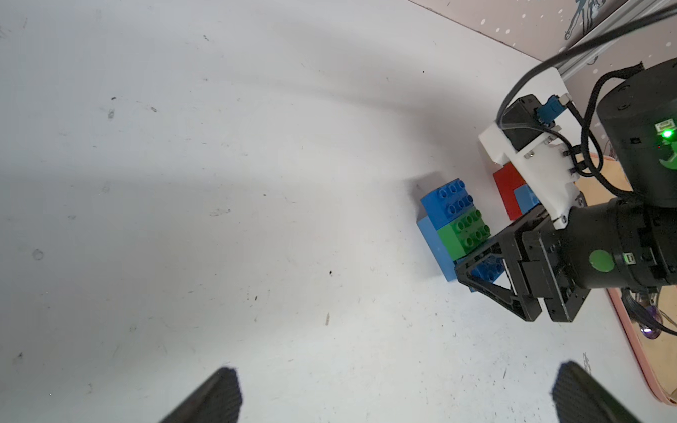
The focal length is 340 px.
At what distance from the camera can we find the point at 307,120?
12.80 inches

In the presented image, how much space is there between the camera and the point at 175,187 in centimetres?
25.3

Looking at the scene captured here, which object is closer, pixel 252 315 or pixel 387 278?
pixel 252 315

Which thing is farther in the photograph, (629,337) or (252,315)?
(629,337)

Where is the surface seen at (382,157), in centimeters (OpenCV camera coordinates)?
(4.8, -5.4, 35.0)

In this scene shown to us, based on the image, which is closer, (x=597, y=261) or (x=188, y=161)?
(x=597, y=261)

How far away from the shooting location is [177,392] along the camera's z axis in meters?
0.213

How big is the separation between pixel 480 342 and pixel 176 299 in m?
0.258

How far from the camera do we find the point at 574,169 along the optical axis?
23.5 centimetres

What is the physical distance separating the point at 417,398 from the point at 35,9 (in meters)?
0.376

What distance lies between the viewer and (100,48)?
267mm

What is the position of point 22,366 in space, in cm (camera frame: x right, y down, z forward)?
(-14.7, 6.8, 19.4)

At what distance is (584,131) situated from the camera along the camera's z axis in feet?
0.731

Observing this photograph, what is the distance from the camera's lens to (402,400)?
0.863ft

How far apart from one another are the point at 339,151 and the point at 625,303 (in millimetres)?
470

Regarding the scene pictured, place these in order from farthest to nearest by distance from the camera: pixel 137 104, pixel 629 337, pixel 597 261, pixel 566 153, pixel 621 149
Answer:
pixel 629 337, pixel 137 104, pixel 566 153, pixel 597 261, pixel 621 149

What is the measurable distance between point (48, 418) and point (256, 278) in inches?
4.35

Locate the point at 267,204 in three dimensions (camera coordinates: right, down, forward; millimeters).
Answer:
(-52, -6, 277)

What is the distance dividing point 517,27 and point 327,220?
650 millimetres

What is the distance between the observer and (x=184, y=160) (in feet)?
0.861

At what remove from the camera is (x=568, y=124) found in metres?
0.242

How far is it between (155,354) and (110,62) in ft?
0.631

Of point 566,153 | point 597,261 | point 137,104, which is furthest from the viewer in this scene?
point 137,104
